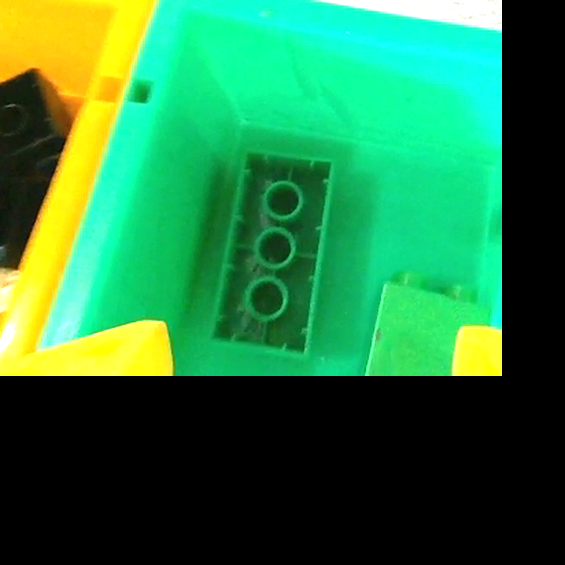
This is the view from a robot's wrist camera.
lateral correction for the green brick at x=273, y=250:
Left.
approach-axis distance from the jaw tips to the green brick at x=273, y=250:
9 centimetres.
